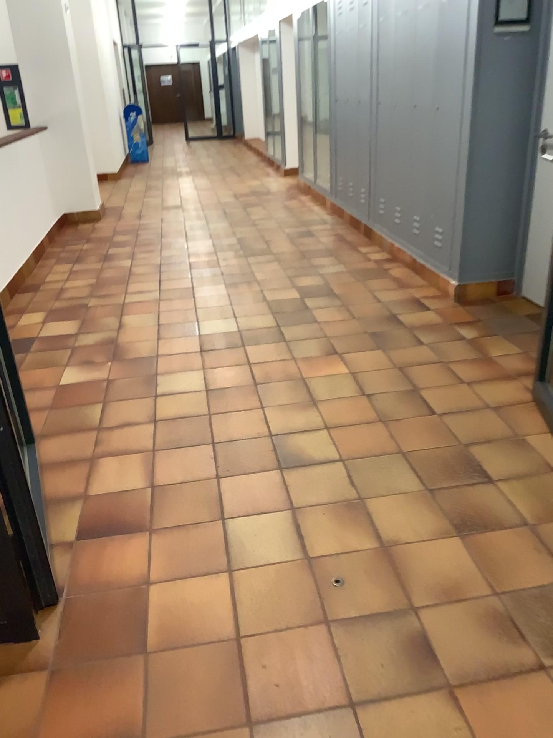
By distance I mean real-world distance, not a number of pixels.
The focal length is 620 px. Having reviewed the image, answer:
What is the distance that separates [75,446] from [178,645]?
119 centimetres

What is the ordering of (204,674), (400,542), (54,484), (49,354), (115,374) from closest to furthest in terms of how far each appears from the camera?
(204,674) → (400,542) → (54,484) → (115,374) → (49,354)

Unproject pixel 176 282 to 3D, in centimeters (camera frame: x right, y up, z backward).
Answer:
(-75, 59, -464)

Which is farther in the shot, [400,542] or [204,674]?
[400,542]

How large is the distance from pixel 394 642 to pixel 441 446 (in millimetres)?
997

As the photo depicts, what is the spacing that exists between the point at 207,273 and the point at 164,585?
3249 millimetres

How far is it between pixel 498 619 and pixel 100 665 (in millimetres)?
1068

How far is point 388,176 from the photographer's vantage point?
488 cm

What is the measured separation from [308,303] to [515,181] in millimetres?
1489

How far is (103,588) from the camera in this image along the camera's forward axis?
186cm

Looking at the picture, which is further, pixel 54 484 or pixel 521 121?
pixel 521 121

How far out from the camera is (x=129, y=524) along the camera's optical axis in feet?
6.95

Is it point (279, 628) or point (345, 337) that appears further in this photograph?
point (345, 337)

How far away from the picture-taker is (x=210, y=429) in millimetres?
2662

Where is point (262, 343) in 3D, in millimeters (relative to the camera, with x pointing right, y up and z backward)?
(-75, 102, -3521)

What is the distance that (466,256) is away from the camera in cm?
390

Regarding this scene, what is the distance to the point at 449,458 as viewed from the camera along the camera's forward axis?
2.39 metres

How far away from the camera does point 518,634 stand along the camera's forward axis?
163cm

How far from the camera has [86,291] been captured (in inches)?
179

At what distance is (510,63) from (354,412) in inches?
90.8

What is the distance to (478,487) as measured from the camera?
2207 mm

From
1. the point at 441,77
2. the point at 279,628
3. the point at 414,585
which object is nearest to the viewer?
the point at 279,628

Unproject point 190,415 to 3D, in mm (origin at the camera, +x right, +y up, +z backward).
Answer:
(-385, -245, -2783)
